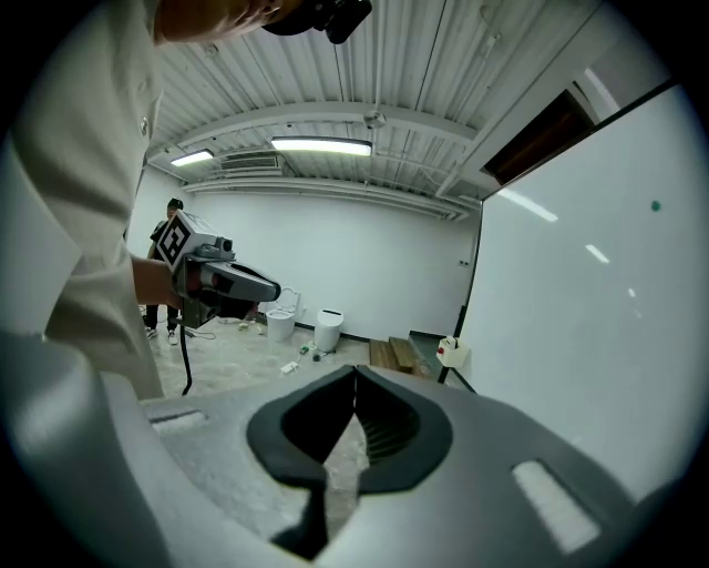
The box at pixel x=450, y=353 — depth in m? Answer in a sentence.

The depth is 0.64 metres.

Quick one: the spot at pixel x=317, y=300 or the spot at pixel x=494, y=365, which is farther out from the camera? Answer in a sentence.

I'd go with the spot at pixel x=317, y=300.

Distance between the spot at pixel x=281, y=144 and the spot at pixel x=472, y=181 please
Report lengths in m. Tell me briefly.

Around 2.39 metres, point to point.

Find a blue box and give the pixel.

This image doesn't seem to have a blue box in it.

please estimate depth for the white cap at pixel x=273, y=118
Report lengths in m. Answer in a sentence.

I can't answer that: there isn't a white cap in the photo.

